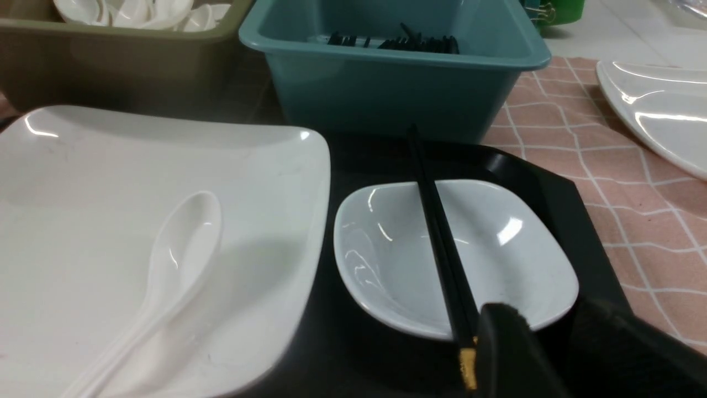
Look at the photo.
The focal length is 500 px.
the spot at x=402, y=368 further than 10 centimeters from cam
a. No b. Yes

b. Yes

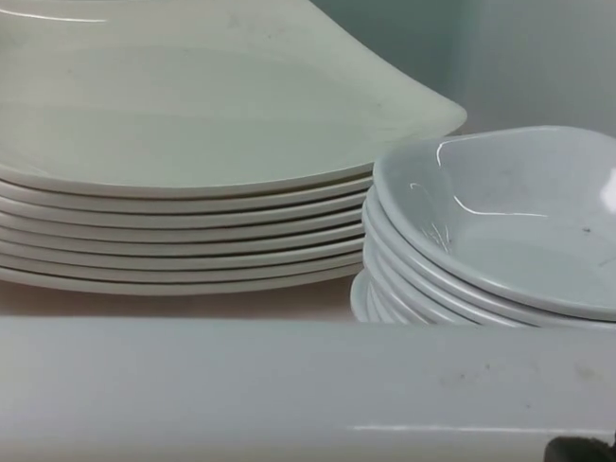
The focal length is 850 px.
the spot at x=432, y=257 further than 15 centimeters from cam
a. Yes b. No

a. Yes

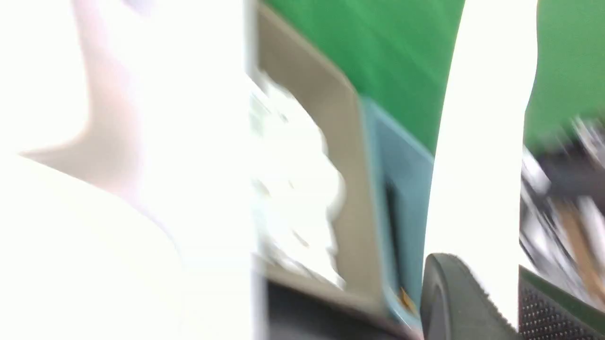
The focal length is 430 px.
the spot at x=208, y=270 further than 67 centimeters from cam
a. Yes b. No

b. No

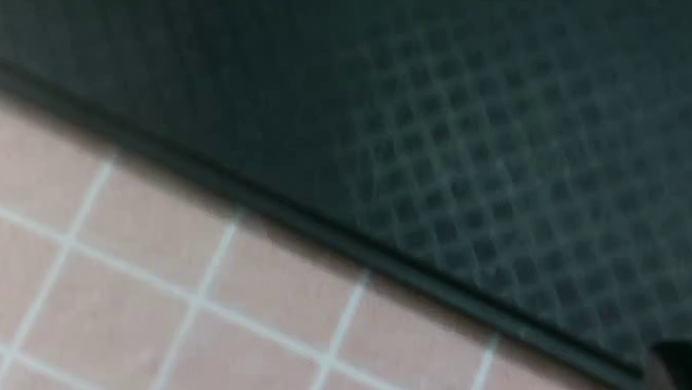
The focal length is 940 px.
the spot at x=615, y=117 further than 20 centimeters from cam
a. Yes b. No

a. Yes

